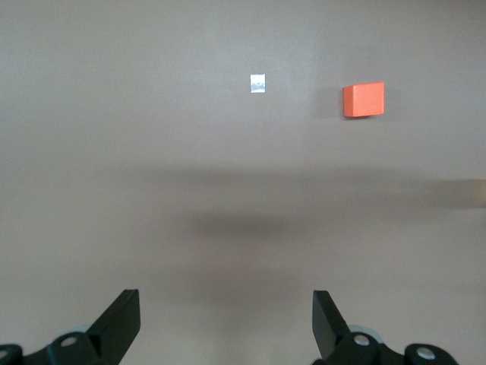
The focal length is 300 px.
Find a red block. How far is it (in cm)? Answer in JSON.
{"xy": [363, 98], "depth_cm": 45.9}
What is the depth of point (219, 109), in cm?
51.0
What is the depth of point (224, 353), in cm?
63.6
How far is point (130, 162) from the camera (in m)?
0.533
